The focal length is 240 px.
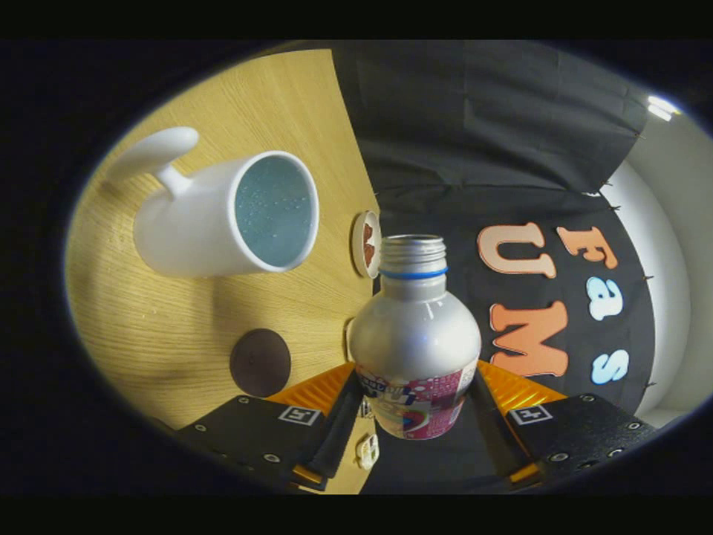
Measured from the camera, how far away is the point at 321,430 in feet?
0.226

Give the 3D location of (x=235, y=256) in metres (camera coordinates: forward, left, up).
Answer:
(0.090, 0.050, 0.005)

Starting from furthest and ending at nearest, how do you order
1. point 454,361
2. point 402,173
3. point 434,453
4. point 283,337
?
point 402,173
point 434,453
point 283,337
point 454,361

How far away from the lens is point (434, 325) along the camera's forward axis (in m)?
0.094

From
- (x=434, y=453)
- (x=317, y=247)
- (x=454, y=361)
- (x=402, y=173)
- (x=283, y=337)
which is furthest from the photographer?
(x=402, y=173)

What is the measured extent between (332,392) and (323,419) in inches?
1.02

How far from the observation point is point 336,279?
0.411m

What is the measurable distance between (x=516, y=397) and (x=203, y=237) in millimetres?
155

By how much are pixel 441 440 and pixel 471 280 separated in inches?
23.04

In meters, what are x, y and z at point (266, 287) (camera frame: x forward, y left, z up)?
(0.217, 0.085, -0.020)

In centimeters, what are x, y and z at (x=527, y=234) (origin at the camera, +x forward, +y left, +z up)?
(68.2, -58.0, 14.1)

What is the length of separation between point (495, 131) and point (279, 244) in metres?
0.776

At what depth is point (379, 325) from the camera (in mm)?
101

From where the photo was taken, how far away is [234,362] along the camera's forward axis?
0.158 meters

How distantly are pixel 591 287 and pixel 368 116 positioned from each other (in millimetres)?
980

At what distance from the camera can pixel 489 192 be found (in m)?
0.760

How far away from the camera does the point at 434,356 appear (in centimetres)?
8.9

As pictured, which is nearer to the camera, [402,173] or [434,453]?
[434,453]

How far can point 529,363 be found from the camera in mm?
534

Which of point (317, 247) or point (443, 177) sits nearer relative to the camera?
point (317, 247)

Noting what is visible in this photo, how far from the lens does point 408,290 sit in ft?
0.321

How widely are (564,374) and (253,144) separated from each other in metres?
0.929
